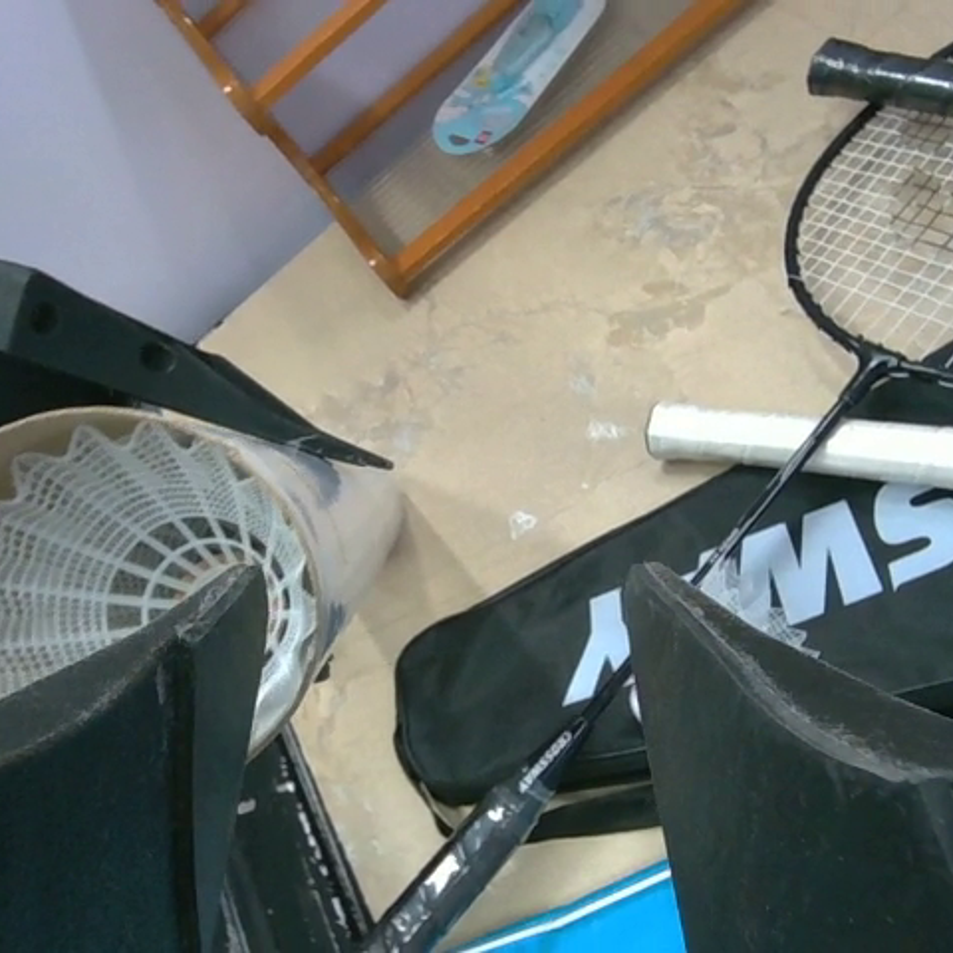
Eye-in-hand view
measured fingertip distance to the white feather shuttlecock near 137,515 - 5.8 cm
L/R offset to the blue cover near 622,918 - right by 7.2 cm
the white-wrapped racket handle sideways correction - right by 19.0 cm
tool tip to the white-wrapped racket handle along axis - 16.9 cm
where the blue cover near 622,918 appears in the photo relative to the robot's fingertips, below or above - below
